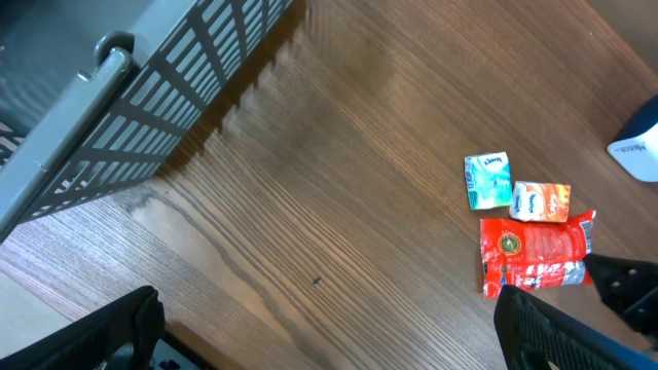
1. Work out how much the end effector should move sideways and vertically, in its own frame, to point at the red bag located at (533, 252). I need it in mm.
Shift 274 mm right and 205 mm down.
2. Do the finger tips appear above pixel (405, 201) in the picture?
No.
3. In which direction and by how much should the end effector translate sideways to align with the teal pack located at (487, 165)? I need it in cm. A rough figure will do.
That's 21 cm right.
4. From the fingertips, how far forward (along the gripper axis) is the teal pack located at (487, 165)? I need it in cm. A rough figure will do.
About 33 cm along the axis.
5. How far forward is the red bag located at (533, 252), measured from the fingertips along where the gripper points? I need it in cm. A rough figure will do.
29 cm.
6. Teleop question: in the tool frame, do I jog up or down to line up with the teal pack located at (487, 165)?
You'd move down.
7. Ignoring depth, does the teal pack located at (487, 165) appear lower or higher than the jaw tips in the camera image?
In the camera image, the teal pack located at (487, 165) appears higher than the jaw tips.
